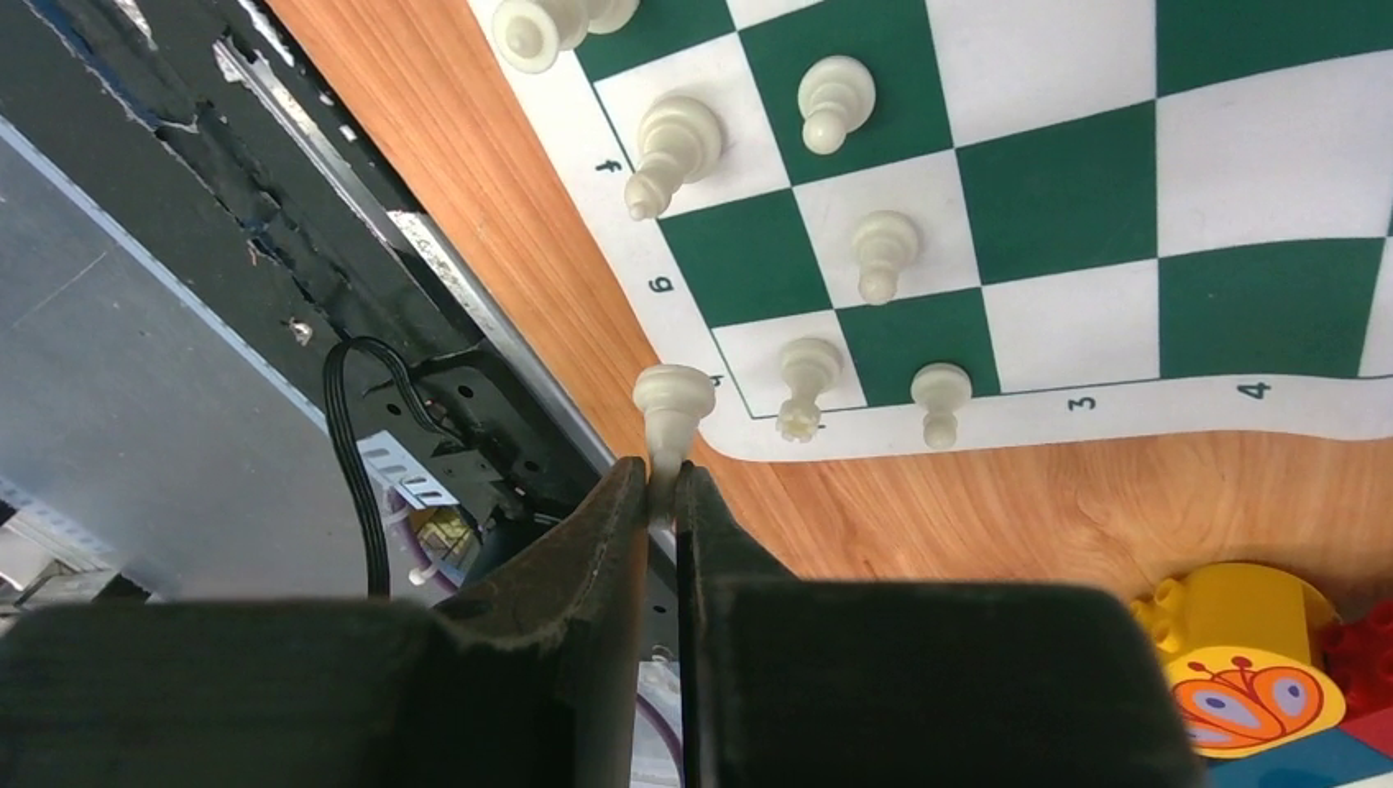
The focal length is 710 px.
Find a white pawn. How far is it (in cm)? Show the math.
Pixel: (838, 86)
Edge pixels: (799, 105), (873, 105)
Size in the image = 873 − 799 = 74 px
Real size ≈ 1.5 cm
Distance from the camera = focal length × real size ÷ size in the image = 710 × 1.5 ÷ 74 = 14.4 cm
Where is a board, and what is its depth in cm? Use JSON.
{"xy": [1124, 148], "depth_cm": 14.2}
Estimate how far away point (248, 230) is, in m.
0.227
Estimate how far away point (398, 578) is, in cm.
37.4
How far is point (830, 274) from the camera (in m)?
0.182
